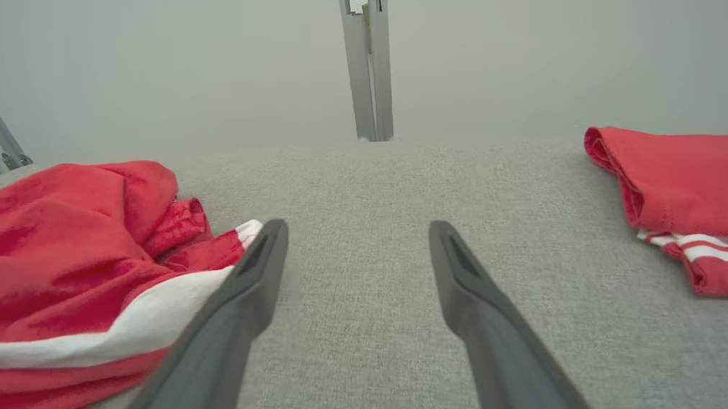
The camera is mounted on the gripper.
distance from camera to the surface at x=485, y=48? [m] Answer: 0.596
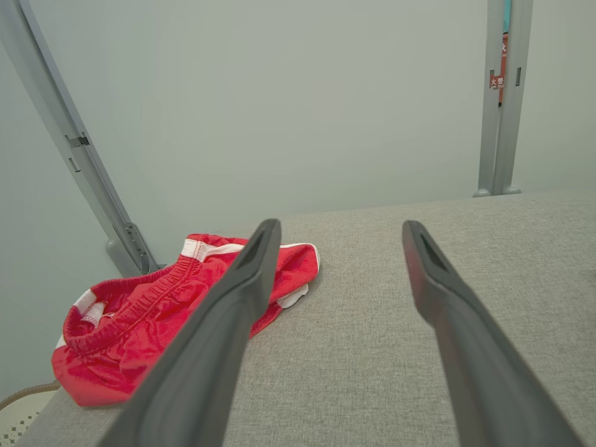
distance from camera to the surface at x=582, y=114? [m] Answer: 0.549
